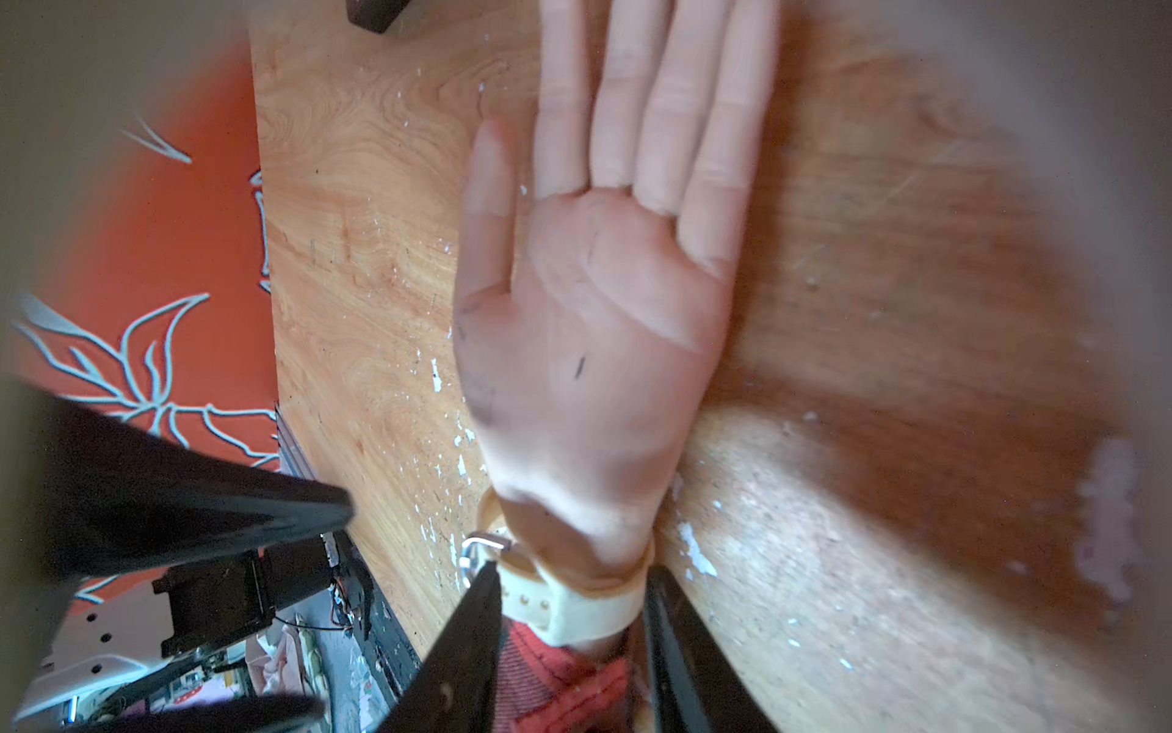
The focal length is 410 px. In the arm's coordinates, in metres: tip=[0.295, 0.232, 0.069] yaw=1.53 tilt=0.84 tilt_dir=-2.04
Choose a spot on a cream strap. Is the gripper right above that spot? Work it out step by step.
Cream strap: pixel (567, 614)
Going straight down, the gripper lands at: (643, 545)
Gap right in the picture ≈ -0.009 m
Gap up in the picture ≈ -0.015 m
Picture right, in the arm's axes = (cos(yaw), sin(yaw)) = (cos(1.53), sin(1.53)) = (0.041, 0.999)
Picture up, in the arm's axes = (-sin(yaw), cos(yaw)) = (-0.999, 0.041)
Move = gap right · picture right + gap up · picture up = -0.009 · (0.041, 0.999) + (-0.015) · (-0.999, 0.041) = (0.015, -0.010) m
Target = tip + move = (0.295, 0.232) + (0.015, -0.010) = (0.310, 0.222) m
Distance to move = √(0.015² + (-0.010)²) = 0.018 m
Lined up (within 0.02 m)? 0.018 < 0.02, so yes
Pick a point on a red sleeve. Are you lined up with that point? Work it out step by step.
Red sleeve: pixel (559, 693)
Going straight down, the gripper lands at: (643, 545)
Gap right in the picture ≈ -0.016 m
Gap up in the picture ≈ -0.044 m
Picture right, in the arm's axes = (cos(yaw), sin(yaw)) = (cos(1.53), sin(1.53)) = (0.041, 0.999)
Picture up, in the arm's axes = (-sin(yaw), cos(yaw)) = (-0.999, 0.041)
Move = gap right · picture right + gap up · picture up = -0.016 · (0.041, 0.999) + (-0.044) · (-0.999, 0.041) = (0.043, -0.018) m
Target = tip + move = (0.295, 0.232) + (0.043, -0.018) = (0.338, 0.214) m
Distance to move = √(0.043² + (-0.018)²) = 0.047 m
Lined up (within 0.02 m)? 0.047 ≥ 0.02, so no
